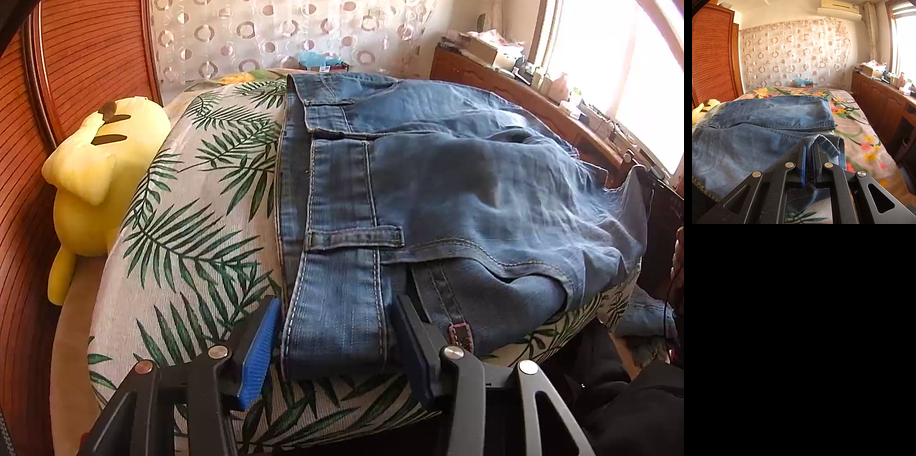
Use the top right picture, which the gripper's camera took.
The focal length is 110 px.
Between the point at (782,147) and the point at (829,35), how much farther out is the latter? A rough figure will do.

140 centimeters

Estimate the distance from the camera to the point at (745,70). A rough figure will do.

200 centimeters

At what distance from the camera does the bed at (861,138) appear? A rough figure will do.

58 centimeters

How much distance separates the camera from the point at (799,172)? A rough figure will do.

7 centimeters

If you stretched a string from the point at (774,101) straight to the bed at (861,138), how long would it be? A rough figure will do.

54 centimeters

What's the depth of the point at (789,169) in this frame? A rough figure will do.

7 centimeters

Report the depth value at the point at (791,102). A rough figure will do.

46 centimeters

